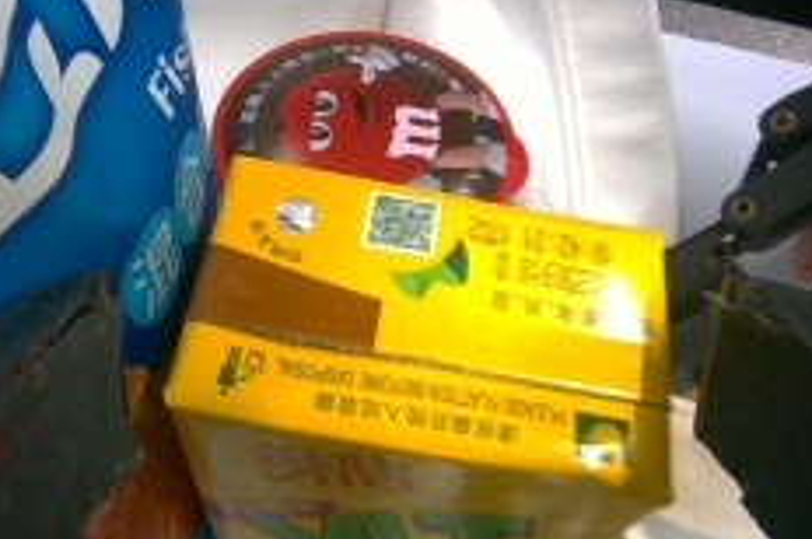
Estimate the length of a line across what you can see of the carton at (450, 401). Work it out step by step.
True span ≈ 5.9 cm
Opposite edges: (180, 351), (665, 442)
Apparent span = √((665 − 180)² + (442 − 351)²) = 493 px
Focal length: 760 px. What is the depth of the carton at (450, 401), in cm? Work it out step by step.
Depth = focal length × true span / apparent span = 760 × 5.9 / 493 = 9.1 cm
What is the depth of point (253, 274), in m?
0.100
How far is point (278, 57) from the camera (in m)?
0.168
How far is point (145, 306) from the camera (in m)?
0.101
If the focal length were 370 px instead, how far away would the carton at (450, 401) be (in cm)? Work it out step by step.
Depth = focal length × true span / apparent span = 370 × 5.9 / 493 = 4.4 cm
